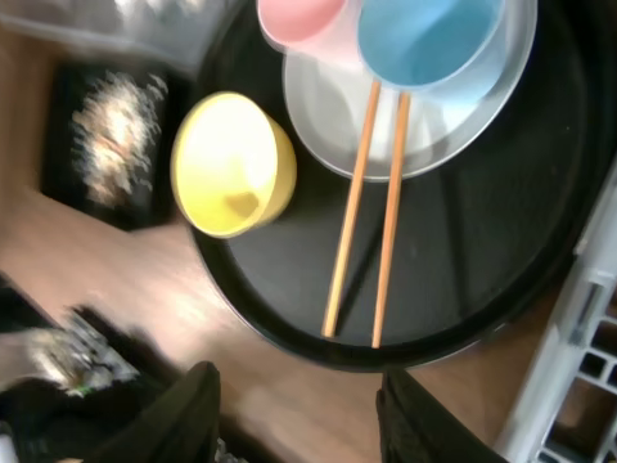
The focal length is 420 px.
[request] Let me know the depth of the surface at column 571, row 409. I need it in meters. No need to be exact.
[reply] I'd say 0.26 meters.
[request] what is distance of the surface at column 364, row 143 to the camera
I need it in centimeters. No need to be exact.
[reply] Depth: 32 centimeters.
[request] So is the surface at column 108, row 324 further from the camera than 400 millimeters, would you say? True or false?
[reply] True.
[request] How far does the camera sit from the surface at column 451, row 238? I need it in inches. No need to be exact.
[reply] About 12 inches from the camera.
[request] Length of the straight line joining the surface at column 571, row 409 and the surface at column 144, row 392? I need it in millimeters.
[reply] Around 394 millimeters, point to point.
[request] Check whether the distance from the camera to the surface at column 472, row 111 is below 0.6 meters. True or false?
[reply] True.
